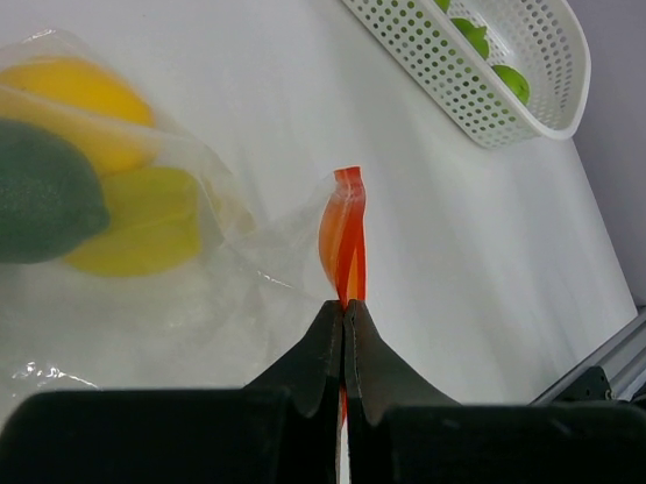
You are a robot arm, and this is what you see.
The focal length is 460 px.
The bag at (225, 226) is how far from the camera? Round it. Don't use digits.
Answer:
Thirty-two centimetres.
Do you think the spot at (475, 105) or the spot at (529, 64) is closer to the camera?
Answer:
The spot at (475, 105).
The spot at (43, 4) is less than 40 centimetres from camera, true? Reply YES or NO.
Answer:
YES.
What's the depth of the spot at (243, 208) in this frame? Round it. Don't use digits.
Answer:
Thirty-four centimetres.
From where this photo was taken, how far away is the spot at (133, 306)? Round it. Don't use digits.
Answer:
Twenty-eight centimetres.
